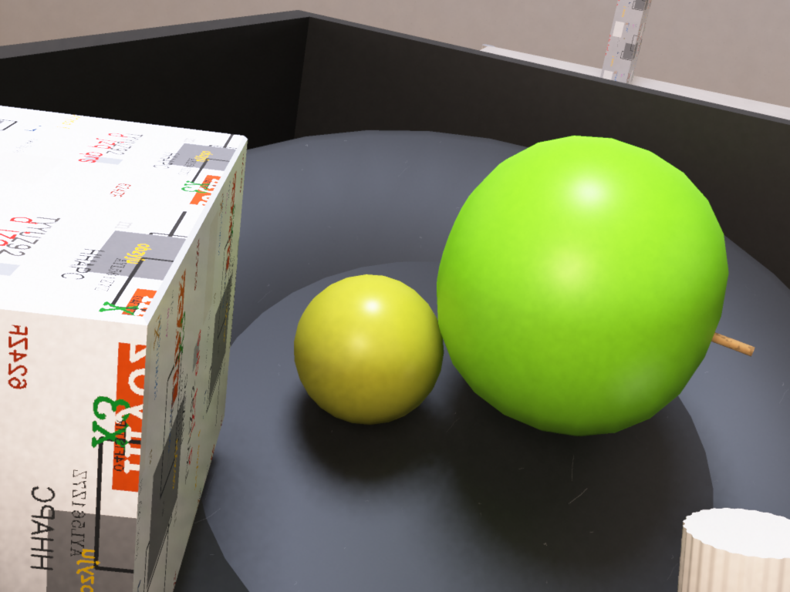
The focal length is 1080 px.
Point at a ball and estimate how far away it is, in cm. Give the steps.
Location: (368, 349)
Endpoints: (348, 277), (388, 421)
Size in pixels = sqrt((388 - 348)^2 + (421 - 277)^2) = 149 px
Actual size ≈ 3.9 cm
Depth = focal length * actual size / size in pixels = 1080 * 3.9 / 149 = 28.3 cm
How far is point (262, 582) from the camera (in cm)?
26.0
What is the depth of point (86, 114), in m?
0.33
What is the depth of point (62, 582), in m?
0.16
